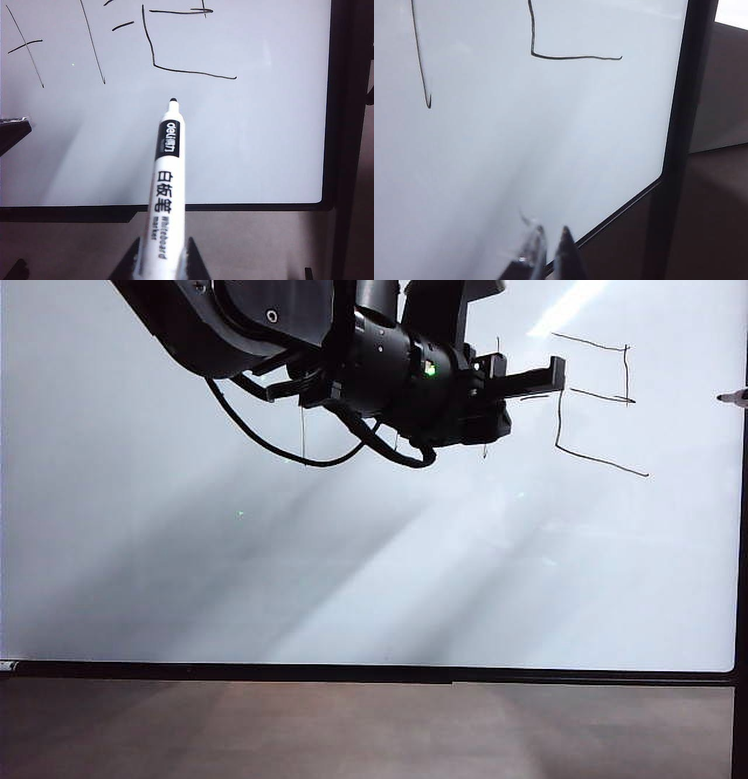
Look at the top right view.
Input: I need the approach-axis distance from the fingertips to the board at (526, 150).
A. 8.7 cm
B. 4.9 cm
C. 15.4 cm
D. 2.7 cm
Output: C
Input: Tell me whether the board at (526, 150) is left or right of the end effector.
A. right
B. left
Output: B
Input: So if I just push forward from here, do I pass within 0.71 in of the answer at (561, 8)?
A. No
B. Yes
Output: A
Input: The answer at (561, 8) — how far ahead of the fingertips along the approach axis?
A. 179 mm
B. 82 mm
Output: A
